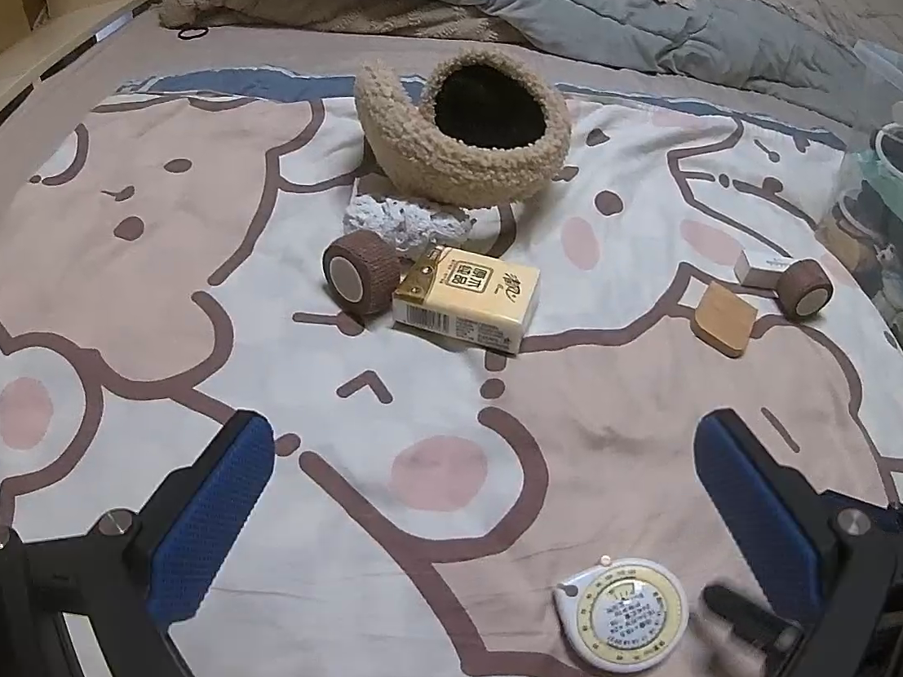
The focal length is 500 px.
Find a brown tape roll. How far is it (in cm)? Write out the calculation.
Pixel: (360, 266)
Opposite edges: (345, 235), (383, 311)
Size in the image = √((383 − 345)² + (311 − 235)²) = 85 px
Actual size ≈ 4.8 cm
Depth = focal length × actual size ÷ size in the image = 500 × 4.8 ÷ 85 = 28.2 cm
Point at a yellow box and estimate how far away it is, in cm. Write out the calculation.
Pixel: (465, 295)
Opposite edges: (402, 279), (532, 313)
Size in the image = √((532 − 402)² + (313 − 279)²) = 134 px
Actual size ≈ 7.5 cm
Depth = focal length × actual size ÷ size in the image = 500 × 7.5 ÷ 134 = 28.0 cm
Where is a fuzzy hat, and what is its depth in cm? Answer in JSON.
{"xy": [487, 133], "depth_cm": 38.9}
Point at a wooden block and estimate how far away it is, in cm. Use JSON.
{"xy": [723, 317], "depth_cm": 30.4}
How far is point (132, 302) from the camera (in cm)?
25.5
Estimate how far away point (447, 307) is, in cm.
26.8
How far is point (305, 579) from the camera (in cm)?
17.0
